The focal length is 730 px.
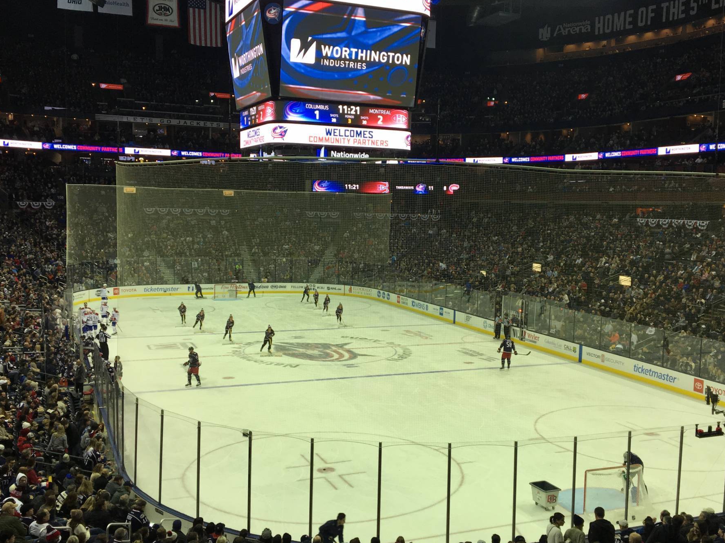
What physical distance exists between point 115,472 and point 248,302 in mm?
24065

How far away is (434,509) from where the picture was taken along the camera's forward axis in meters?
11.6

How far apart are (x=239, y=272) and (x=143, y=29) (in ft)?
85.8

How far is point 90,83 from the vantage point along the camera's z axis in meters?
49.7

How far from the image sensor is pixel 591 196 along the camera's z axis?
91.4 ft

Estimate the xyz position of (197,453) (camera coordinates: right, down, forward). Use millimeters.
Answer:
(-2511, 2775, 11211)

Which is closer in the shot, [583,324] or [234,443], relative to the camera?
[234,443]

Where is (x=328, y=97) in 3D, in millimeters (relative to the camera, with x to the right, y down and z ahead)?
(-929, -4860, 20487)

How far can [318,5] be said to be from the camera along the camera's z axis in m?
20.1

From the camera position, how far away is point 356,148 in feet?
69.7

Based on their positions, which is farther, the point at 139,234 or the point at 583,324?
the point at 139,234

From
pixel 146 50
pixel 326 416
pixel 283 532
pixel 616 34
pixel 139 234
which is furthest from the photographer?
pixel 146 50

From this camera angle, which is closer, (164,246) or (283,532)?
(283,532)

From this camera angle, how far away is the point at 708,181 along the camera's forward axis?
87.9 ft

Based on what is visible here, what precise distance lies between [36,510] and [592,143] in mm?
40252

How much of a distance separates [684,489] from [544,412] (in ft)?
19.5

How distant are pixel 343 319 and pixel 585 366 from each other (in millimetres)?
11930

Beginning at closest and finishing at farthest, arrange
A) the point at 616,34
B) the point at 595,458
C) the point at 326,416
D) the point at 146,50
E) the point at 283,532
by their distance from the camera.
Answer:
the point at 283,532 < the point at 595,458 < the point at 326,416 < the point at 616,34 < the point at 146,50

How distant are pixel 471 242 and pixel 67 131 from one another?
32.4 meters

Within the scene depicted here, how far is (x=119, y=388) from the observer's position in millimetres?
12509

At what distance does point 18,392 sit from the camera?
13974 mm

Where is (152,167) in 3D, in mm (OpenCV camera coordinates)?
(-8698, -4339, 30991)

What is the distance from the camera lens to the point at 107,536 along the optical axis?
7228 mm
